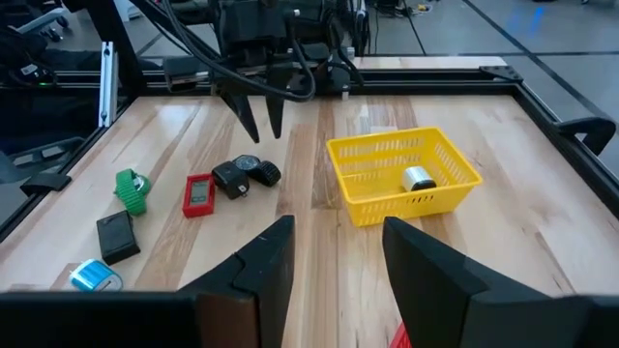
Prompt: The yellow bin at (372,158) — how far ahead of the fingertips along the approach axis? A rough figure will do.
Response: ~31 cm

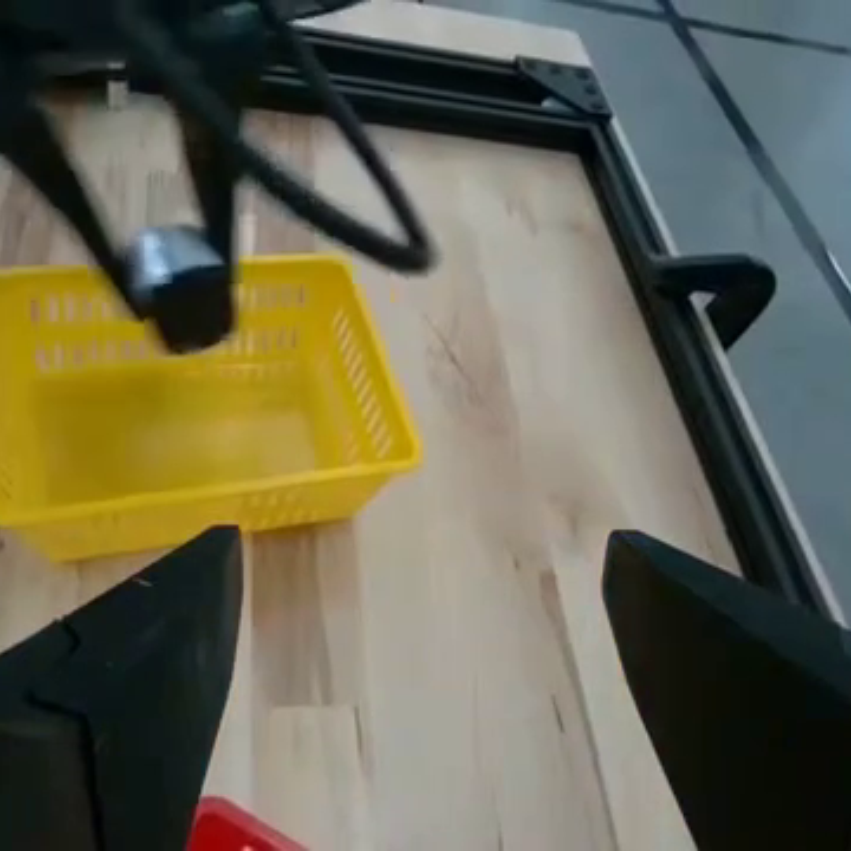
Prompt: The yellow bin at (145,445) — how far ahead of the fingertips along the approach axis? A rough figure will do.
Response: ~21 cm

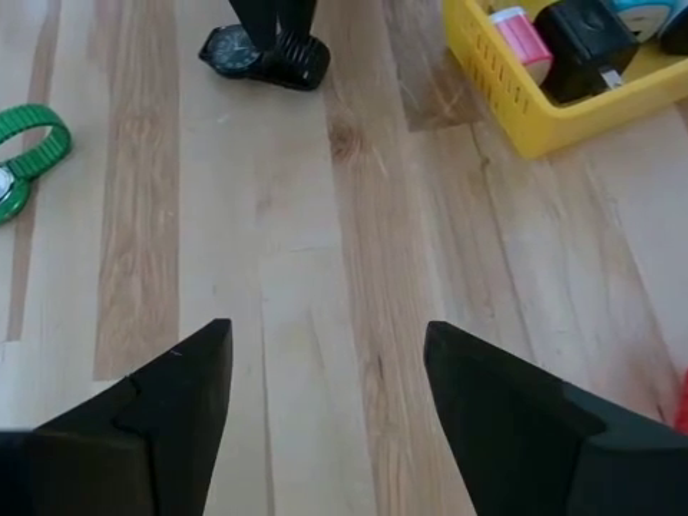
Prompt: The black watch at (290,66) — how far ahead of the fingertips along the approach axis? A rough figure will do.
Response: ~19 cm

